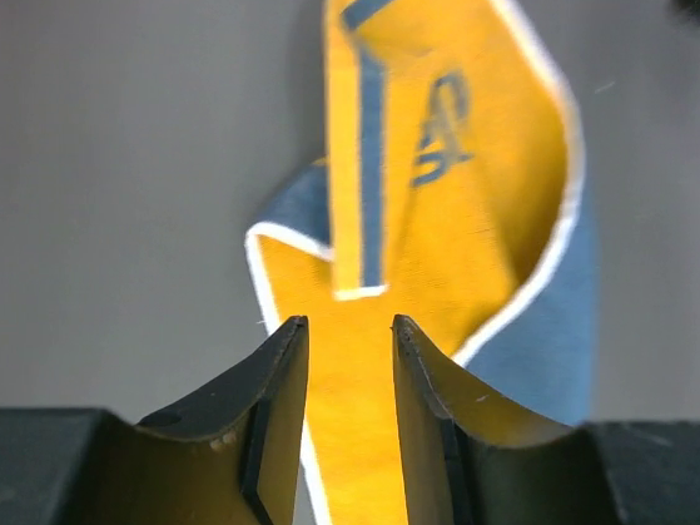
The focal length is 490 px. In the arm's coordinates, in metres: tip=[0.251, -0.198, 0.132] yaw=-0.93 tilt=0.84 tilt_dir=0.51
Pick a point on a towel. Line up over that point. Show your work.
Towel: pixel (440, 214)
Where the gripper would land: (320, 291)
Error right in the image ≈ 0.064 m
Error up in the image ≈ 0.041 m
Image right, in the arm's axes = (cos(yaw), sin(yaw)) = (cos(-0.93), sin(-0.93)) = (0.598, -0.802)
Image up, in the arm's axes = (-sin(yaw), cos(yaw)) = (0.802, 0.598)
Move = error right × image right + error up × image up = 0.064 × (0.598, -0.802) + 0.041 × (0.802, 0.598) = (0.071, -0.027) m
Target = tip + move = (0.251, -0.198) + (0.071, -0.027) = (0.322, -0.225) m
Distance to move = √(0.071² + (-0.027)²) = 0.076 m
Lined up already (within 0.02 m)? 0.076 ≥ 0.02, so no
